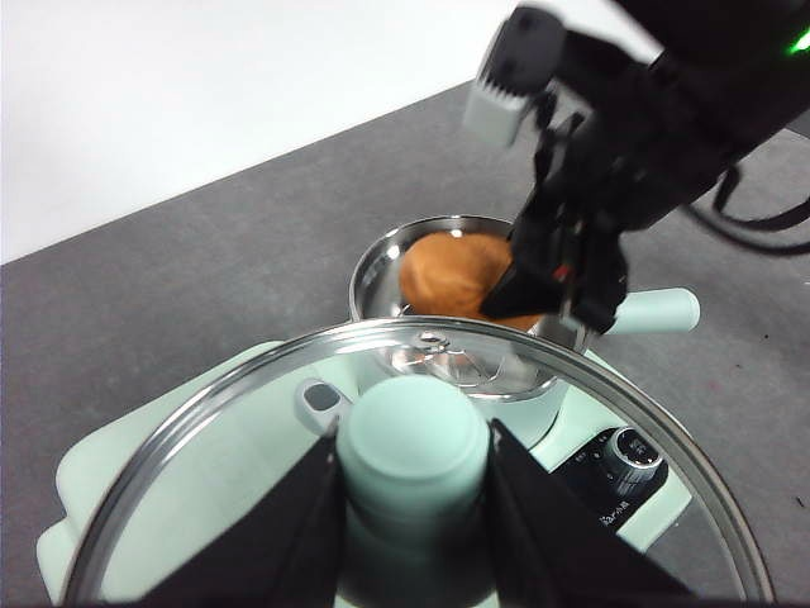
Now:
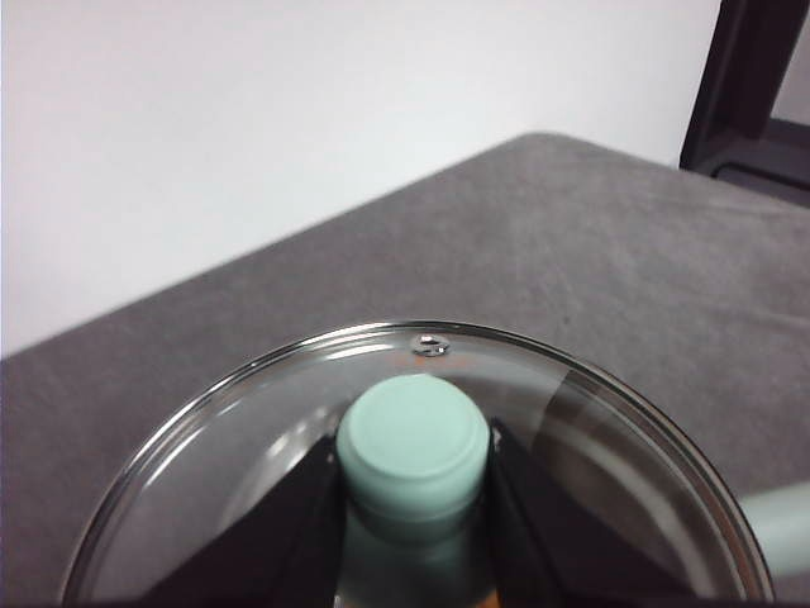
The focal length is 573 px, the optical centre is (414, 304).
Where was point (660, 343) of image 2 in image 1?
hidden
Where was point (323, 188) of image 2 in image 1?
[388, 86]
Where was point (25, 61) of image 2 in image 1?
out of view
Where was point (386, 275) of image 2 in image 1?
[434, 162]
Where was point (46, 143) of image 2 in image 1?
[202, 45]
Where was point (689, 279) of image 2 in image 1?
hidden
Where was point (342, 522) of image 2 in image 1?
on the gripper
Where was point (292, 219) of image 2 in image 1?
[363, 111]
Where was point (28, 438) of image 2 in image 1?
[193, 252]
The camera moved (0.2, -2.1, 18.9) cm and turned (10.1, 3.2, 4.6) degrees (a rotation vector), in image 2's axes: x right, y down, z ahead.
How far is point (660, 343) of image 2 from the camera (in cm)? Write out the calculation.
Same point in image 1: hidden, so can't triangulate
Estimated depth: about 47.5 cm
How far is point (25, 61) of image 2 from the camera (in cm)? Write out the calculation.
Same point in image 1: out of view, so can't triangulate
Estimated depth: about 38.3 cm
